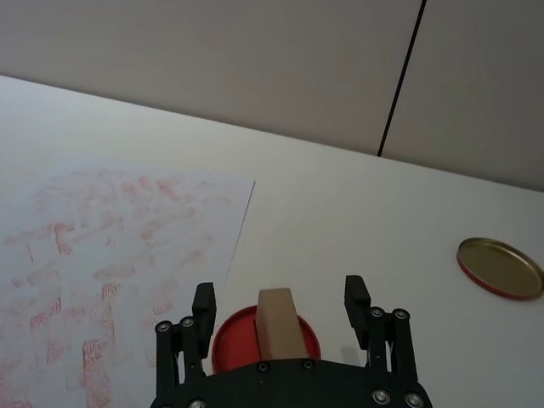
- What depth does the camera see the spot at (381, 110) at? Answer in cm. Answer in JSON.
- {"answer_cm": 43.1}
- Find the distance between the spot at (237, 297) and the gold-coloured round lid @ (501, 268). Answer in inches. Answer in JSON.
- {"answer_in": 9.0}
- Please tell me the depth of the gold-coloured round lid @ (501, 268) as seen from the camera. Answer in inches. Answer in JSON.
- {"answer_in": 11.3}
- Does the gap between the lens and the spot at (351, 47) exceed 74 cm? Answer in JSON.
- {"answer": false}
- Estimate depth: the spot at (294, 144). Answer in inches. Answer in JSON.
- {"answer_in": 16.9}
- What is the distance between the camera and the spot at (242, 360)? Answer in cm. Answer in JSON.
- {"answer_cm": 18.9}
